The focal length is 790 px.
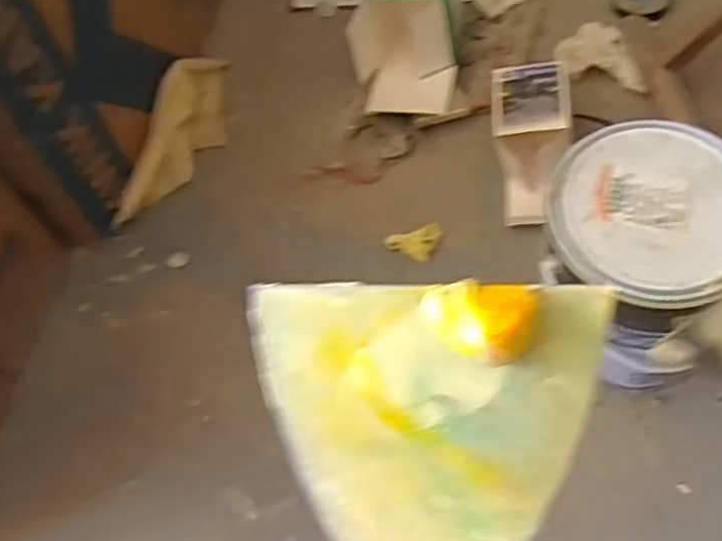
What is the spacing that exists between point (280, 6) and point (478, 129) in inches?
12.16

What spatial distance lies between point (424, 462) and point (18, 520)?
526 millimetres

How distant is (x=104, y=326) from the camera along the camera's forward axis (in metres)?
0.750

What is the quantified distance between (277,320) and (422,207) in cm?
48.7

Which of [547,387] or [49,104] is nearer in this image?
[547,387]

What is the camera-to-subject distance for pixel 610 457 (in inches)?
24.38

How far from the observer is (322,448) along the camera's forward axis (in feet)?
0.909

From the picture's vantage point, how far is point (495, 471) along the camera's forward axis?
0.260 metres

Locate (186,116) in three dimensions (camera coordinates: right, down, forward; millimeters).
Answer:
(-175, -158, 816)

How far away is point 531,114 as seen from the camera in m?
0.708

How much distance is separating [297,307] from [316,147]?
1.818 feet

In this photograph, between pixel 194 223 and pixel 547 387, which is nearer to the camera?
pixel 547 387

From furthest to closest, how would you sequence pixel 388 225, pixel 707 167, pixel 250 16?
pixel 250 16
pixel 388 225
pixel 707 167

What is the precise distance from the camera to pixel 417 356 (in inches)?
10.49

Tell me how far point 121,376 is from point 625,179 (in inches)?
18.14

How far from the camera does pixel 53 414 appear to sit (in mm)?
722

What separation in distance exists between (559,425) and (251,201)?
1.880 ft

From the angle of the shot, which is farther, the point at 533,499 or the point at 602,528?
the point at 602,528

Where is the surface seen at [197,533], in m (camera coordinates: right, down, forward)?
(-0.126, 0.206, 0.668)

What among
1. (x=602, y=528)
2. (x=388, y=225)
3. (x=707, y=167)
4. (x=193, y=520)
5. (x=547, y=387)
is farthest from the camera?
(x=388, y=225)

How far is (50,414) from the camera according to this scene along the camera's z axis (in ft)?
2.370

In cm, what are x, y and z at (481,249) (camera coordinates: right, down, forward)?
(11.2, -2.0, 72.4)

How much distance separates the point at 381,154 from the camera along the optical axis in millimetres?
796
